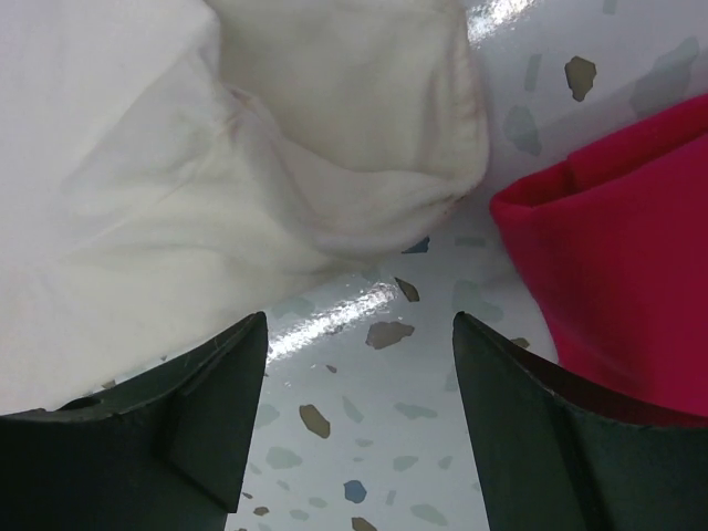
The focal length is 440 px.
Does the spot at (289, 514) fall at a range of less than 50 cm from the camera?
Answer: Yes.
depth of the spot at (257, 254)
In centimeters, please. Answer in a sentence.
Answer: The distance between the lens and the spot at (257, 254) is 15.6 cm.
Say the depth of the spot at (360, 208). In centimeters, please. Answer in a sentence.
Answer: The spot at (360, 208) lies at roughly 15.2 cm from the camera.
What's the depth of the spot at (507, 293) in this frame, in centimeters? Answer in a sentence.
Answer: The distance from the camera to the spot at (507, 293) is 16.2 cm.
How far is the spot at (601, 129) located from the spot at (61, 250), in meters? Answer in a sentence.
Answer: As the crow flies, the spot at (601, 129) to the spot at (61, 250) is 0.221 m.
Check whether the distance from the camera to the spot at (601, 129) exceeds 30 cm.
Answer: No.
